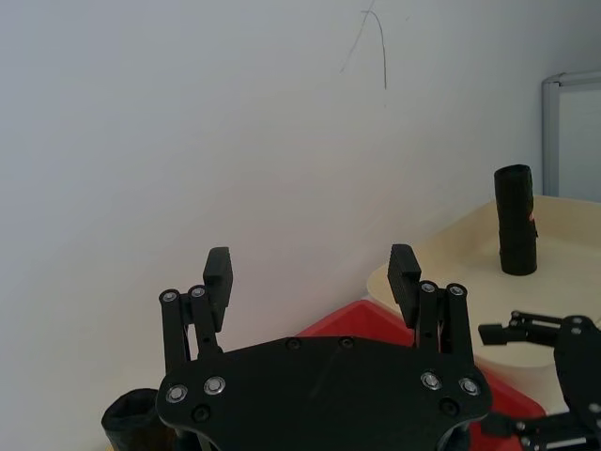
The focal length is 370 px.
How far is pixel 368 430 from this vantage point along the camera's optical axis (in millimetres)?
93

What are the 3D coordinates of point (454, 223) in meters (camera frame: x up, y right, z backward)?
(0.006, 0.255, -0.609)

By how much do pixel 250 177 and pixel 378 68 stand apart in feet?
0.756

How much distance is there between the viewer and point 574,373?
8.67 inches

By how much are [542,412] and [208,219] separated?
0.368 m

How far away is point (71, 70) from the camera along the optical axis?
32.6 cm

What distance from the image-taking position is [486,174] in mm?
675

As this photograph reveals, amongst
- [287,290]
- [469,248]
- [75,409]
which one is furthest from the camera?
[469,248]

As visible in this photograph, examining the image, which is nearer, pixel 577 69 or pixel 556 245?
pixel 556 245

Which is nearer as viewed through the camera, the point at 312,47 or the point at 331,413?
the point at 331,413

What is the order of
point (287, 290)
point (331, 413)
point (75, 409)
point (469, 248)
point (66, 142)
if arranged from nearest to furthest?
point (331, 413) < point (66, 142) < point (75, 409) < point (287, 290) < point (469, 248)

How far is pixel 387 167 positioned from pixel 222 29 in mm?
296

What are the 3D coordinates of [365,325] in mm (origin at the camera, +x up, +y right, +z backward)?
(-134, 90, -501)

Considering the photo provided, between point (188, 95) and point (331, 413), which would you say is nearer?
point (331, 413)

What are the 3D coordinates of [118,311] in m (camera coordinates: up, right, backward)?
(-0.094, -0.201, -0.408)

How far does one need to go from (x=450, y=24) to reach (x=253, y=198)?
0.391 meters

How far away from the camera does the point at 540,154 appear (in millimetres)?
743

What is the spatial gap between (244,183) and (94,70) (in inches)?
7.39

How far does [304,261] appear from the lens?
1.746ft

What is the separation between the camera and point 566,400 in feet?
0.712

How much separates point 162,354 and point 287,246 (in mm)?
207

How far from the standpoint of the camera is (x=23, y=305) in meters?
0.358

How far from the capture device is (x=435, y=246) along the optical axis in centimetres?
60.3
